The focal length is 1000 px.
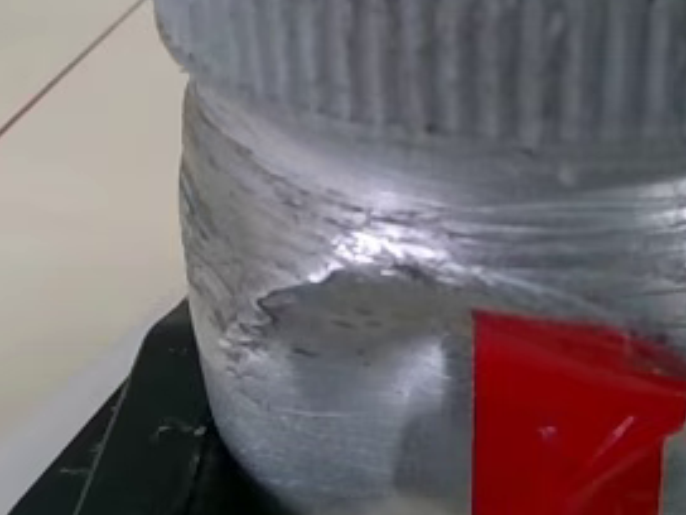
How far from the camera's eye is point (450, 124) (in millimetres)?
50

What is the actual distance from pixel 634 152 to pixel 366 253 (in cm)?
1.6

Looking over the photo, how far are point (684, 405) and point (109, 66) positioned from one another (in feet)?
1.092

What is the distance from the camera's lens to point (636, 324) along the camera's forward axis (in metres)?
0.053

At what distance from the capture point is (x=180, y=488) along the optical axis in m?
0.065

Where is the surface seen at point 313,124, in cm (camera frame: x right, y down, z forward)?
(-0.2, -0.7, 5.4)

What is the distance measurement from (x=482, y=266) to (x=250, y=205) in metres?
0.015

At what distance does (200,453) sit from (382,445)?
0.047 ft

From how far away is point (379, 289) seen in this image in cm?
5.6

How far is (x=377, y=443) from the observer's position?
0.060 meters

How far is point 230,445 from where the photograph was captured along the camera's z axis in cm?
6.9

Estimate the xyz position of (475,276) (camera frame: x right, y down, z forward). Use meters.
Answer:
(0.007, 0.001, 0.054)

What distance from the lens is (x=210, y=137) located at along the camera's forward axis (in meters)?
0.061

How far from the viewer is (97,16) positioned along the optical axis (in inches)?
15.46

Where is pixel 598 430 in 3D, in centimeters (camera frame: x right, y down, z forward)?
(1.4, 1.0, 5.5)

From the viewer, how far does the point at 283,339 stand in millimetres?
60
